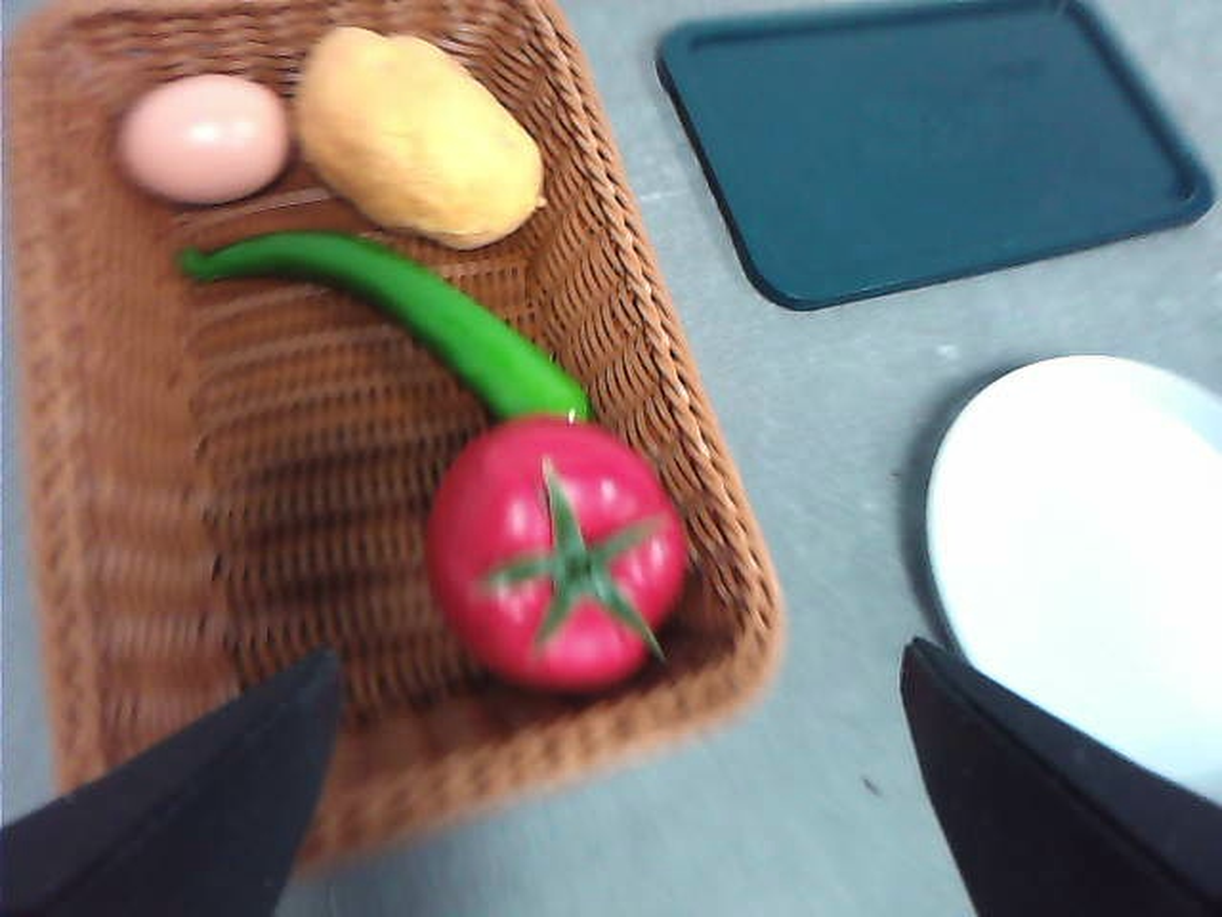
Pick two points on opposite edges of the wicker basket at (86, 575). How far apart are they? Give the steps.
Real size ~ 19.8 cm
Edge pixels: (25, 450), (704, 391)
Size in the image = sqrt((704 - 25)**2 + (450 - 391)**2) = 682 px
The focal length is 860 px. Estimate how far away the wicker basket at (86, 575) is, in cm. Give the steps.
Distance from the camera = focal length * real size / size in the image = 860 * 19.8 / 682 = 25.0 cm
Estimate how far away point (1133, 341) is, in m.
0.411
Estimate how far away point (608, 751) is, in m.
0.238
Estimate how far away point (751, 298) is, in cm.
38.1
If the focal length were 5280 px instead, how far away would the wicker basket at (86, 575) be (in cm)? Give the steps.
Distance from the camera = focal length * real size / size in the image = 5280 * 19.8 / 682 = 153.3 cm
